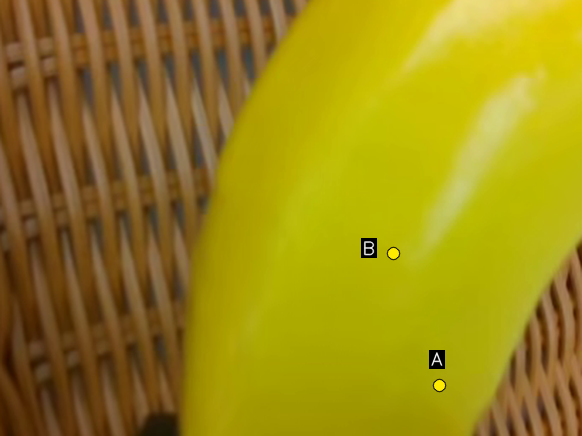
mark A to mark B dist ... 14 mm
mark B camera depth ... 73 mm
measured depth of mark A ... 78 mm
